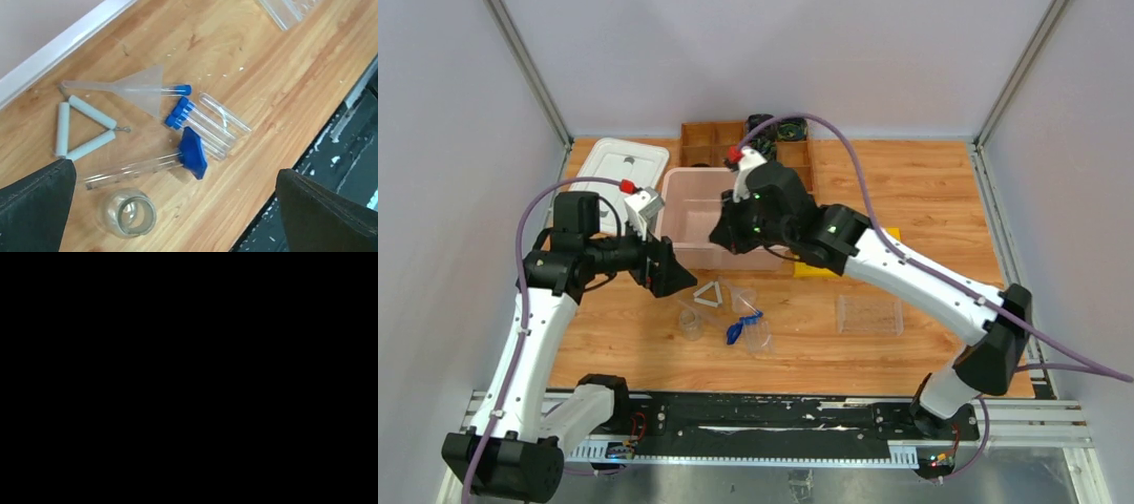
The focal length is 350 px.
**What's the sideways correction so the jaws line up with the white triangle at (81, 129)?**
Close to 9.9cm to the left.

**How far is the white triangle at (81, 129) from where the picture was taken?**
It's roughly 36.4cm from the lens.

